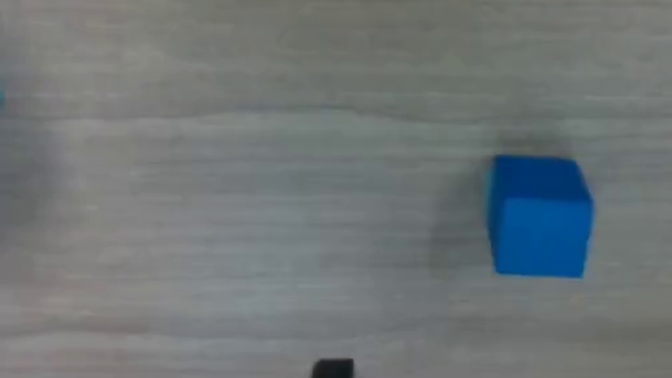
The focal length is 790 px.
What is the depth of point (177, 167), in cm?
24.1
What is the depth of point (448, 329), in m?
0.268
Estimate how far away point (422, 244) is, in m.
0.254
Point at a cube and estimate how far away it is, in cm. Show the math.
Pixel: (539, 217)
Endpoints: (536, 276), (543, 157)
Apparent span = sqrt((543 - 536)^2 + (276 - 157)^2) = 119 px
Physical span: about 3.5 cm
Distance = focal length * physical span / apparent span = 790 * 3.5 / 119 = 23.2 cm
